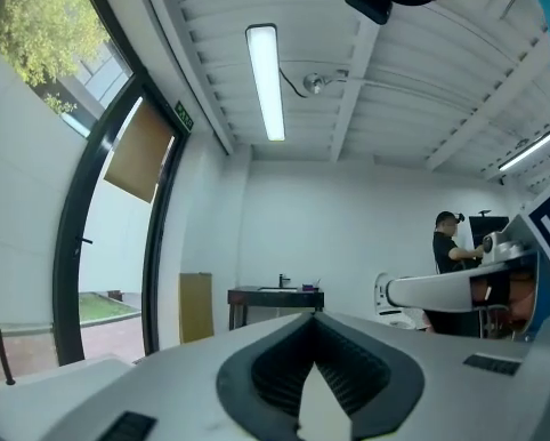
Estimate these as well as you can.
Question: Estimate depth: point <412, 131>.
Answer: 188 centimeters

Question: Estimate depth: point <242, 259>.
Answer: 238 centimeters

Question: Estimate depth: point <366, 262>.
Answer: 211 centimeters

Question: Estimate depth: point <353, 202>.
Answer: 236 centimeters

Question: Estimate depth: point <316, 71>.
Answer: 141 centimeters

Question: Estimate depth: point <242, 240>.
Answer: 246 centimeters

